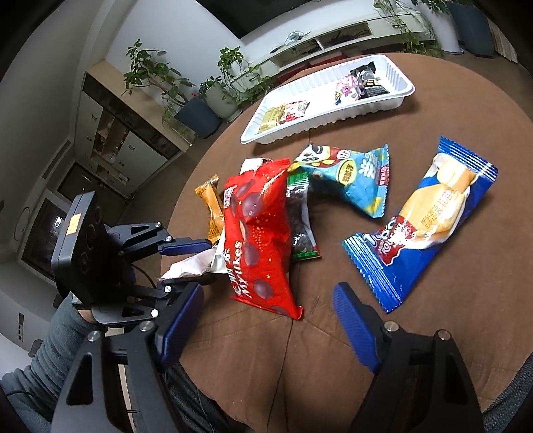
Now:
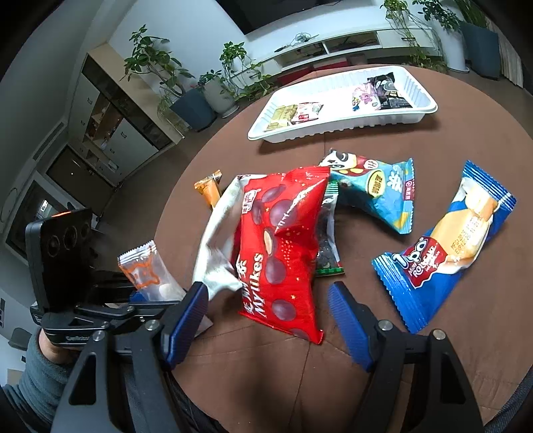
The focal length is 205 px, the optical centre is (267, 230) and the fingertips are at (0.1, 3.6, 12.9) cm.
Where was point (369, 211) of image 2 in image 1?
[344, 199]
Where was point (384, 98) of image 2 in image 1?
[362, 88]
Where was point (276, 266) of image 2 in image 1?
[251, 250]
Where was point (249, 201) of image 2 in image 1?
[227, 197]
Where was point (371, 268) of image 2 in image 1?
[343, 249]
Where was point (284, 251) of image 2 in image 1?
[255, 237]
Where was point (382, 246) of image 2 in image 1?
[356, 229]
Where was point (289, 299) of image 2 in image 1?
[265, 279]
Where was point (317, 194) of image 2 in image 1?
[280, 184]
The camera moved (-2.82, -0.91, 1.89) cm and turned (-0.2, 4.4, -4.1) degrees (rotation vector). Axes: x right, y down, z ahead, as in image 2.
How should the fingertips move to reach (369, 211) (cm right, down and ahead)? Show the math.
Same point in image 1: (344, 199)
Lens distortion: too large to triangulate
Depth by eye ≈ 14.9 cm
Right of the camera ≈ 8.1 cm
Down from the camera ≈ -1.5 cm
Offset = (right, down, depth) - fingertips = (8.1, -1.5, 14.9) - (0.1, 3.6, 12.9) = (8.0, -5.1, 2.0) cm
Is that point where the fingertips would close? no
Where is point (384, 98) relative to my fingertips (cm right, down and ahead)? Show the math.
Same point in image 1: (362, 88)
Lens distortion: too large to triangulate
Depth by eye ≈ 19.6 cm
Right of the camera ≈ 15.4 cm
Down from the camera ≈ -17.5 cm
Offset = (right, down, depth) - fingertips = (15.4, -17.5, 19.6) - (0.1, 3.6, 12.9) = (15.3, -21.1, 6.7) cm
Is that point where the fingertips would close? no
